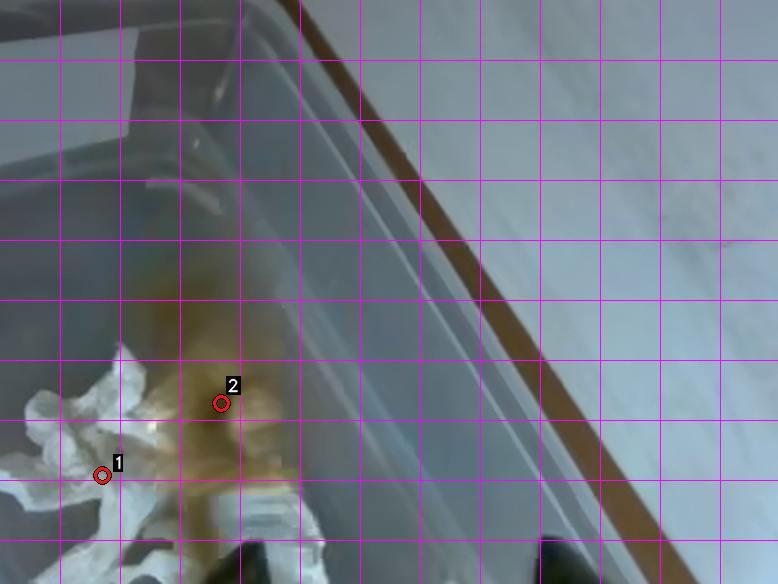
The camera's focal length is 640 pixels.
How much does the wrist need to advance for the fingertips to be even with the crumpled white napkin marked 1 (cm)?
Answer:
12.4
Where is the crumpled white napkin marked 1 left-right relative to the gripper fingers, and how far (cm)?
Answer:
11.6 left
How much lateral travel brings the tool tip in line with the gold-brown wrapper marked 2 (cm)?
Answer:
8.5 left
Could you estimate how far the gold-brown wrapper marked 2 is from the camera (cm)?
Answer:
29.1
